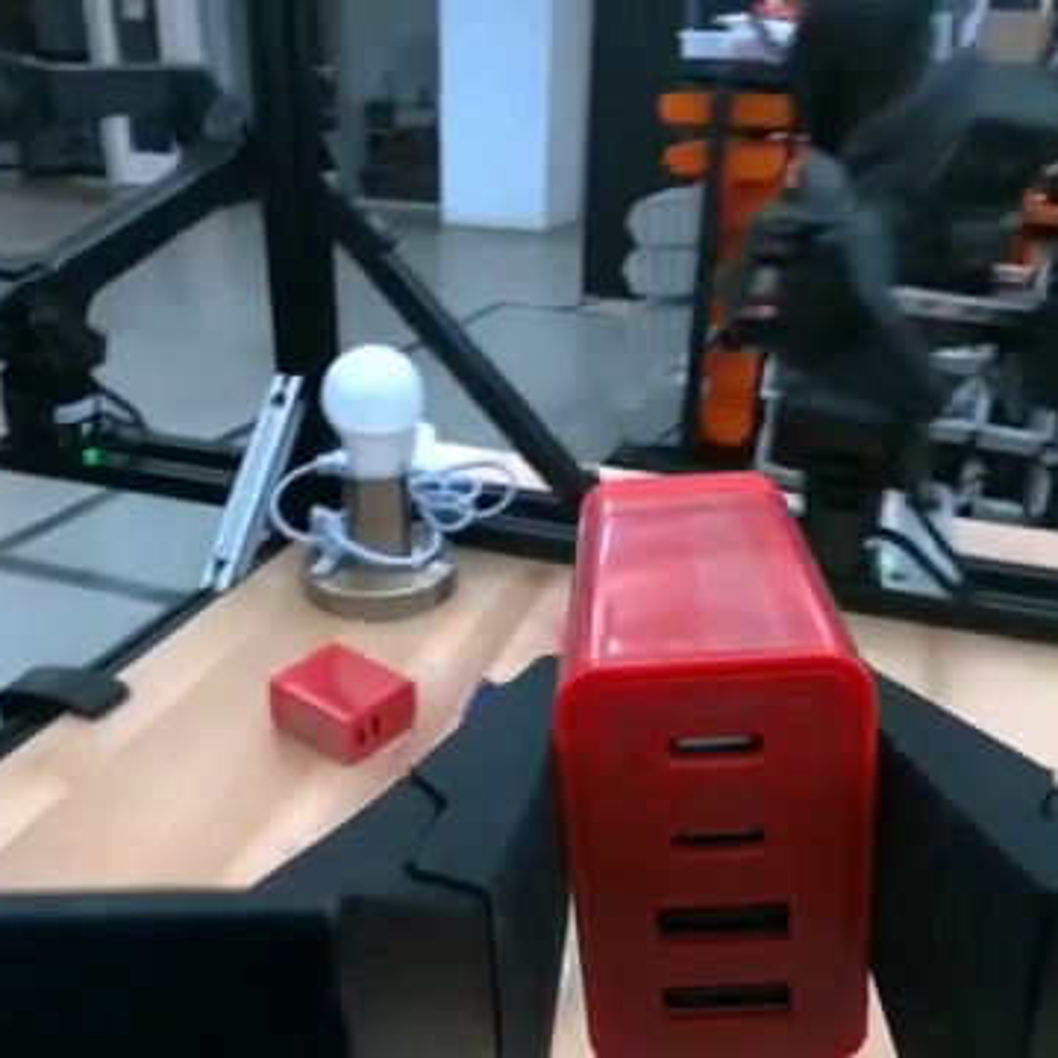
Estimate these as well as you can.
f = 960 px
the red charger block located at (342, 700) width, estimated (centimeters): 6
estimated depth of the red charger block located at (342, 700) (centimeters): 45
